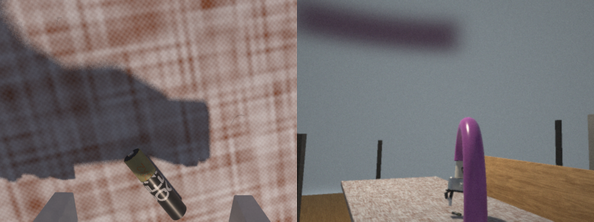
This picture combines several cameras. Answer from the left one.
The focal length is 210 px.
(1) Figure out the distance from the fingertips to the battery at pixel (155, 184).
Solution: 23 millimeters
